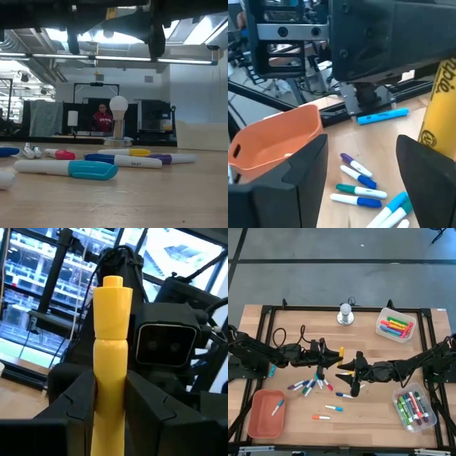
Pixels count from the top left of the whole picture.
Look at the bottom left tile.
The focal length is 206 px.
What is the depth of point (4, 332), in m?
2.88
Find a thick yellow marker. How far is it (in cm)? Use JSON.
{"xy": [110, 355], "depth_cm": 9.3}
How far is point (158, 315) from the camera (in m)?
0.16
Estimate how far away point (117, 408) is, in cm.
9.7
